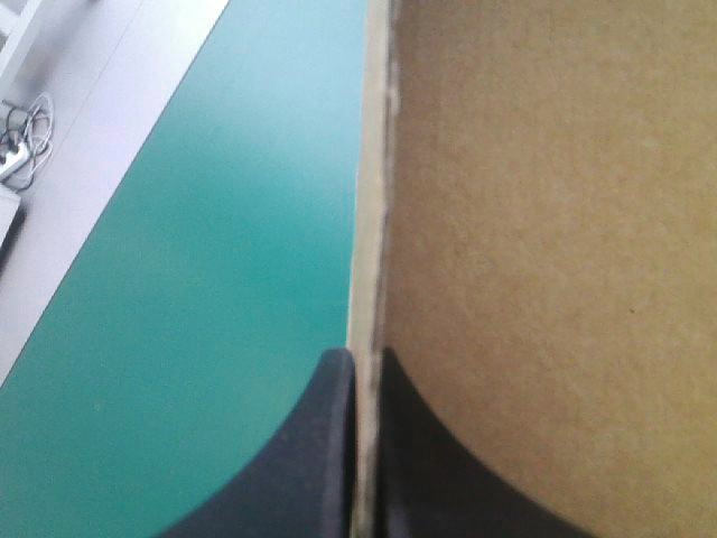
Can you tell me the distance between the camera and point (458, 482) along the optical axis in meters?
0.069

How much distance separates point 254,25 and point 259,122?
0.084m

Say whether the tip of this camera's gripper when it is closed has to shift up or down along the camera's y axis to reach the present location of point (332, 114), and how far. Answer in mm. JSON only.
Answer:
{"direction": "up", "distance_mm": 113}

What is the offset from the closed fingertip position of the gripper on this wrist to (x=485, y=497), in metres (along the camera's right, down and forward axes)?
(0.014, -0.001, -0.054)

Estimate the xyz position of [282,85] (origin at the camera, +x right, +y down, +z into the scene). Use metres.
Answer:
(-0.050, -0.108, 0.386)

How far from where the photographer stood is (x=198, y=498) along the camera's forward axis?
0.338 metres

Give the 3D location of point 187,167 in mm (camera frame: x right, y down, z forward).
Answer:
(-126, -56, 420)

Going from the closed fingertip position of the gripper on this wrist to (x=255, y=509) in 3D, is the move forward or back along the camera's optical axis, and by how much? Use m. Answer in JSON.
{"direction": "back", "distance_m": 0.056}

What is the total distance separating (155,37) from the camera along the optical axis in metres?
1.869

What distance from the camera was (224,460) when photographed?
0.334 m

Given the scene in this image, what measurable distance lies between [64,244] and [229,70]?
67.35 inches

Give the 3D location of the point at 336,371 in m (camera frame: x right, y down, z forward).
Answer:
(-0.003, 0.024, 0.103)

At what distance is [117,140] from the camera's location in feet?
6.078

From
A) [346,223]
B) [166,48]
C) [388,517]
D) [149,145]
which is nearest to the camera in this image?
[388,517]

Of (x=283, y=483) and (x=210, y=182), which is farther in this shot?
(x=210, y=182)

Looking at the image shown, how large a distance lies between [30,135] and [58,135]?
20.0 centimetres

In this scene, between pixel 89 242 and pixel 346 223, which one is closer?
pixel 346 223

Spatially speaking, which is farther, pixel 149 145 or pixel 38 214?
pixel 38 214

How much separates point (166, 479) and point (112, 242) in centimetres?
19.2

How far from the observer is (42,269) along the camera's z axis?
1.915 meters

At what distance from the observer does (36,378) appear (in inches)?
18.13

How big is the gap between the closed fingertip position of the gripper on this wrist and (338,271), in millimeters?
204

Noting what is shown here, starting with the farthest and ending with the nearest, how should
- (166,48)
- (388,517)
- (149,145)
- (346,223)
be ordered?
(166,48)
(149,145)
(346,223)
(388,517)

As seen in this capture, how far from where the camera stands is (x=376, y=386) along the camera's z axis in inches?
3.84

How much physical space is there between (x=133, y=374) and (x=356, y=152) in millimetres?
224

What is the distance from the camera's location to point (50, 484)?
0.416 meters

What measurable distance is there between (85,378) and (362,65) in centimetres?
30.9
